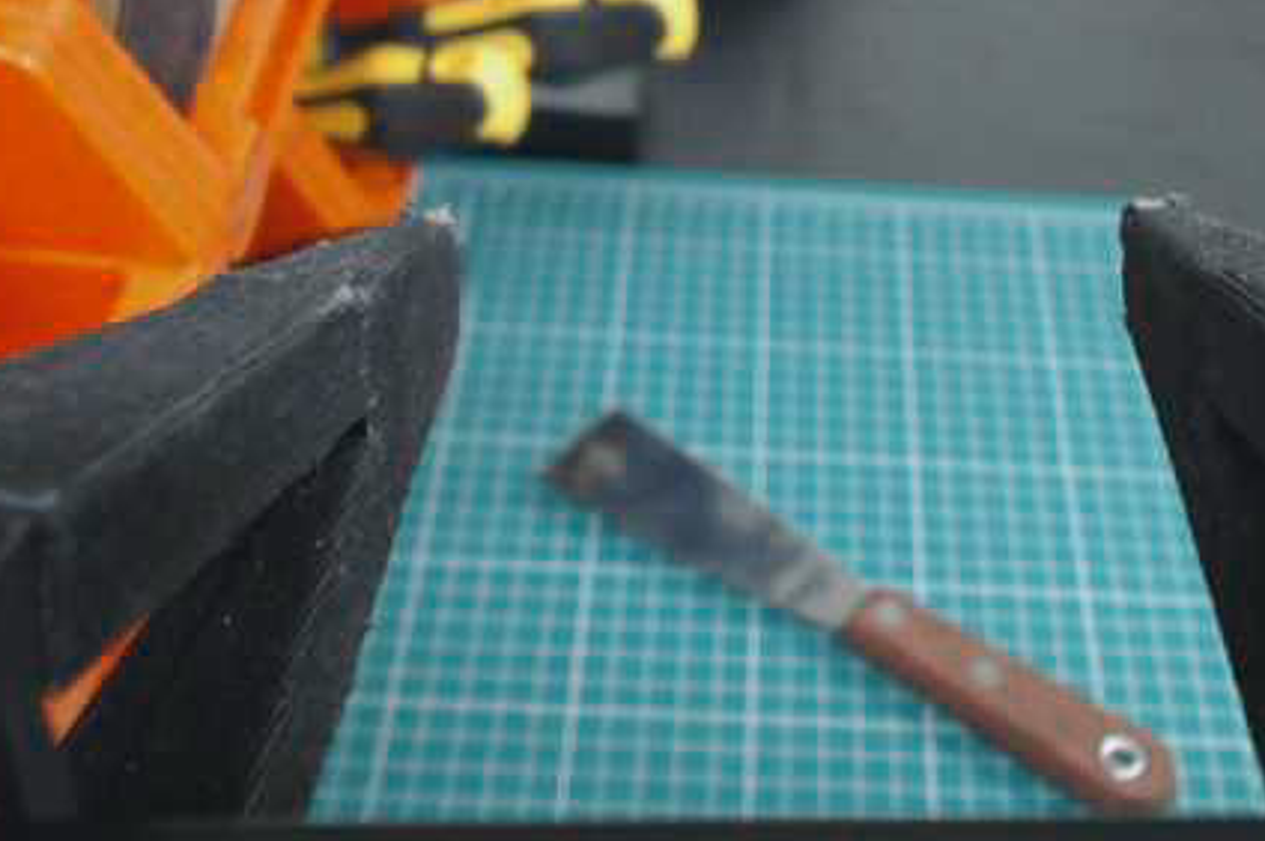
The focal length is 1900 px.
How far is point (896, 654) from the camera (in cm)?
55.1
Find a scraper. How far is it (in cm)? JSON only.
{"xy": [857, 612], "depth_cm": 56.5}
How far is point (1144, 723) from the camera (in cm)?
55.4
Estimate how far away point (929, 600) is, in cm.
58.5
